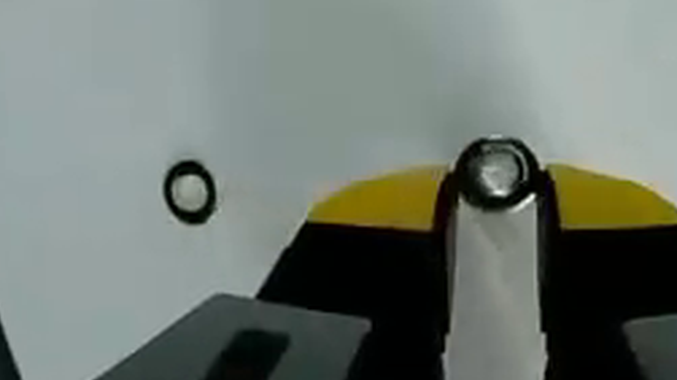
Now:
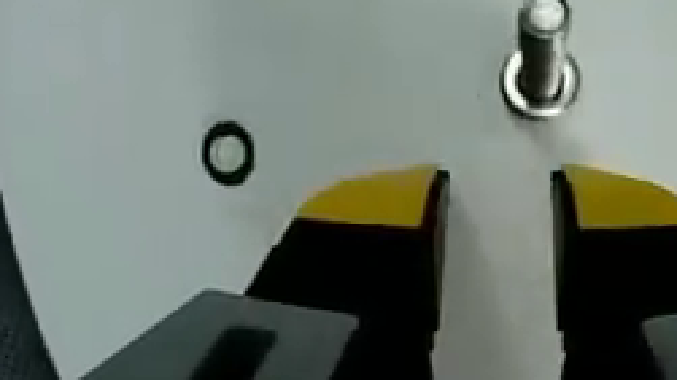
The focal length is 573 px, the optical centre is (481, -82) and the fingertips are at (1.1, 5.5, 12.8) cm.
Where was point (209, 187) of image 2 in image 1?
[171, 224]
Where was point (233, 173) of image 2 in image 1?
[196, 212]
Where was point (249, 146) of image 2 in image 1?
[211, 187]
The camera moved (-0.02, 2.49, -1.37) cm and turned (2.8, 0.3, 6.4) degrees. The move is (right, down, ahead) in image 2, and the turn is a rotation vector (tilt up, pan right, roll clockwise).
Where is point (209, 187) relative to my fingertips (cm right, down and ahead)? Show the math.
Same point in image 1: (171, 224)
Lens distortion: too large to triangulate
Estimated depth ≈ 13.5 cm
Right of the camera ≈ -7.7 cm
Down from the camera ≈ 7.6 cm
Offset = (right, down, depth) - fingertips = (-7.7, 7.6, 13.5) - (1.1, 5.5, 12.8) = (-8.8, 2.1, 0.7) cm
Between the fingers? no
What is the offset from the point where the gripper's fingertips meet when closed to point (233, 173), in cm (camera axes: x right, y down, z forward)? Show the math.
Same point in image 1: (196, 212)
Lens distortion: too large to triangulate
Estimated depth ≈ 13.7 cm
Right of the camera ≈ -6.9 cm
Down from the camera ≈ 7.1 cm
Offset = (right, down, depth) - fingertips = (-6.9, 7.1, 13.7) - (1.1, 5.5, 12.8) = (-8.0, 1.6, 0.9) cm
Between the fingers? no
